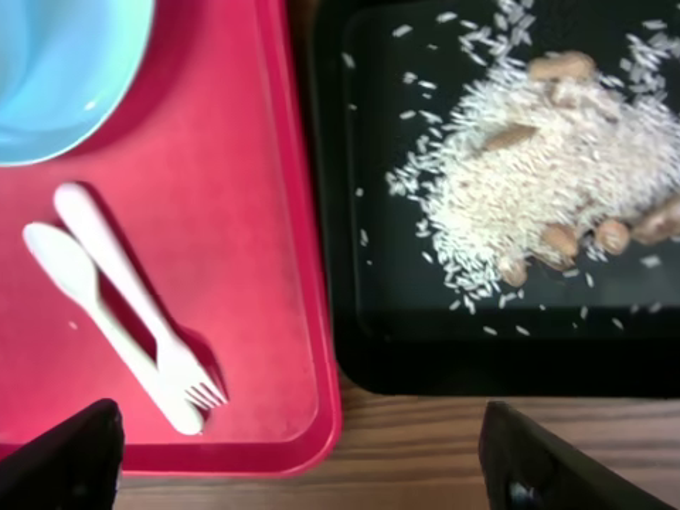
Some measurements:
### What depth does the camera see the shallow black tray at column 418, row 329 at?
The camera is 25.4 cm from the shallow black tray at column 418, row 329.

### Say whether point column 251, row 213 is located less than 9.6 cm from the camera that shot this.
No

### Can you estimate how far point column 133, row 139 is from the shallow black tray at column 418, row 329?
roughly 18.3 cm

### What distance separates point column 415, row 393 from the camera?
Its depth is about 22.8 cm.

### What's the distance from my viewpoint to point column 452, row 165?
22.3 cm.

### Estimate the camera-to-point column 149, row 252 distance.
Close to 25.2 cm.

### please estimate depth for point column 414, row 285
Estimated at 24.6 cm.

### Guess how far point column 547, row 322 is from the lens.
It's roughly 24.6 cm from the lens.

